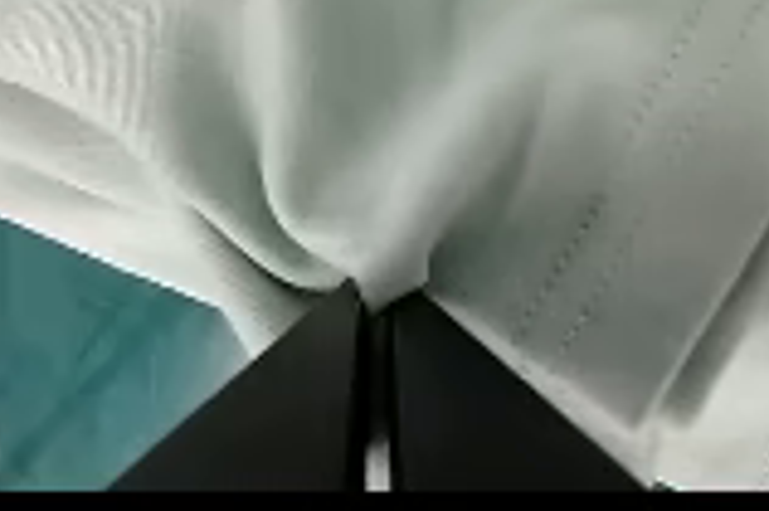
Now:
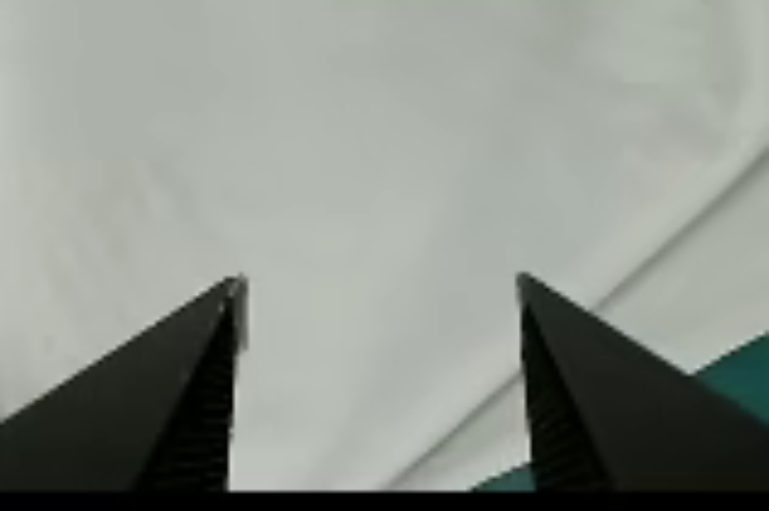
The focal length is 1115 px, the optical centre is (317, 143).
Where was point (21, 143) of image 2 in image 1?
out of view
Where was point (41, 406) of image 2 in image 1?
on the gripper
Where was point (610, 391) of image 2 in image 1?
on the gripper
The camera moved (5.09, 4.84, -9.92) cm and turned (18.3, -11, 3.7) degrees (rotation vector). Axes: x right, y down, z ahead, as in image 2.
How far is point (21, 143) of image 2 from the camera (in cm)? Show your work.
Same point in image 1: out of view, so can't triangulate
Estimated depth ≈ 40.9 cm
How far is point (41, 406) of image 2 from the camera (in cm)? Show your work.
Same point in image 1: it moves with the camera, so can't triangulate
Estimated depth ≈ 12.1 cm
